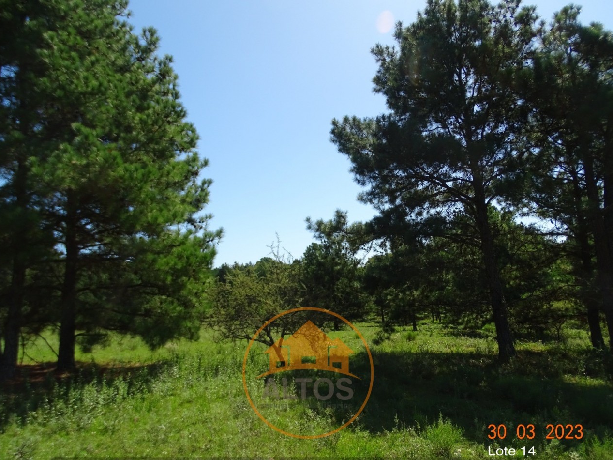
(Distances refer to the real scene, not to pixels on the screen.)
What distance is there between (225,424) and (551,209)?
28.5 feet

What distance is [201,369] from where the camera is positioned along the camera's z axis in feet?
29.1

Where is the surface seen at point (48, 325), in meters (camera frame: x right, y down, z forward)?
(-6.99, 2.59, 9.68)

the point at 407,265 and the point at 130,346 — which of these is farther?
the point at 130,346

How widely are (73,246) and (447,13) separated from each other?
39.4ft

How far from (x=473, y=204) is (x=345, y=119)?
4906mm

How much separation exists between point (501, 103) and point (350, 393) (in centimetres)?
884

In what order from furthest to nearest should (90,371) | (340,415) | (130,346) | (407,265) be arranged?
1. (130,346)
2. (407,265)
3. (90,371)
4. (340,415)

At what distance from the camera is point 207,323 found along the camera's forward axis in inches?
400

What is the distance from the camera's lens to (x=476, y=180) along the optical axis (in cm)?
1009

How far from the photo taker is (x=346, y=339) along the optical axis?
1435cm

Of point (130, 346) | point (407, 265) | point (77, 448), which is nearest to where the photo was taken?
point (77, 448)

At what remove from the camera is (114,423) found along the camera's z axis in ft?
18.4

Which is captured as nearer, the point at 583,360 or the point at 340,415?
the point at 340,415

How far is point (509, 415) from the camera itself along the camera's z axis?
608 cm

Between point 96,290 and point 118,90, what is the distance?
4.93 meters

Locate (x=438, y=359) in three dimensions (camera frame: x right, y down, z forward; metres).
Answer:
(3.91, 3.82, 10.52)

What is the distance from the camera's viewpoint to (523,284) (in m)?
12.1

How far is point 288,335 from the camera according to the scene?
37.6 ft

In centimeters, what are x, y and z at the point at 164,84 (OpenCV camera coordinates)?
(-419, -432, 1056)

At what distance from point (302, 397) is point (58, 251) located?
682 cm

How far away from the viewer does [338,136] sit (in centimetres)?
1166

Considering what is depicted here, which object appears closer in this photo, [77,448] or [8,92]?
[77,448]
